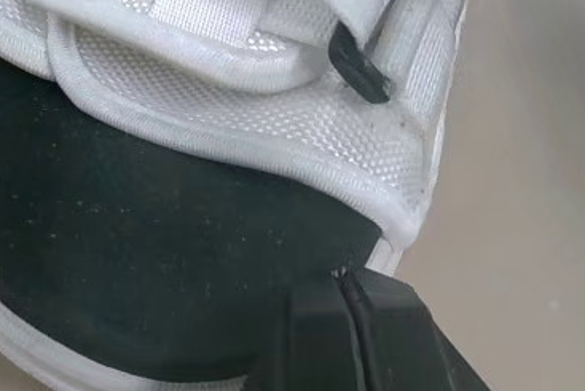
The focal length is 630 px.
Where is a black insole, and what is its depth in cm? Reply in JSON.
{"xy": [150, 257], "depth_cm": 10.1}
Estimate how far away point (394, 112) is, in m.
0.108
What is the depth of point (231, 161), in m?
0.108
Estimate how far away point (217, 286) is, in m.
0.099
